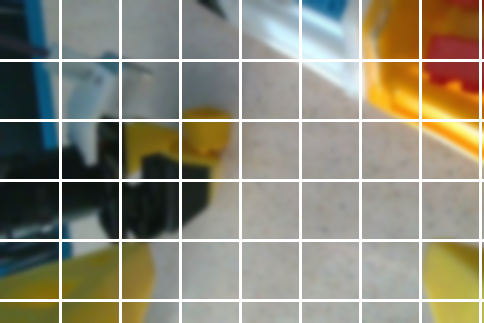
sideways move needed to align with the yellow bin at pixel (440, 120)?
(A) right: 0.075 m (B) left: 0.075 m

(A)

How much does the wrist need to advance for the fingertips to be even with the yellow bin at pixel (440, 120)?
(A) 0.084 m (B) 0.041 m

(A)

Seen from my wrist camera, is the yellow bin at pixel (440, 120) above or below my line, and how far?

Up: 0.002 m

